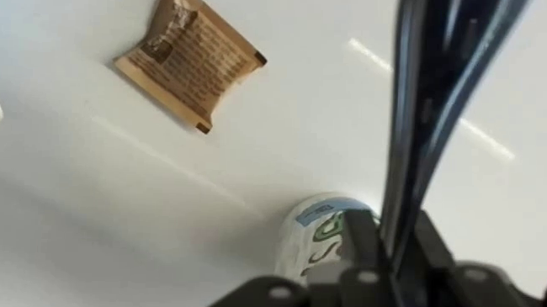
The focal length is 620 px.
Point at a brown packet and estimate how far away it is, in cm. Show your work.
Location: (193, 58)
Endpoints: (153, 97), (220, 16)
Size in pixels = √((220 − 153)² + (97 − 16)²) = 105 px
Real size ≈ 4.9 cm
Distance from the camera = focal length × real size / size in pixels = 620 × 4.9 / 105 = 28.9 cm
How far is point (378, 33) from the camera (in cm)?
29.5
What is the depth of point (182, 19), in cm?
28.6
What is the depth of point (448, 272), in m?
0.13
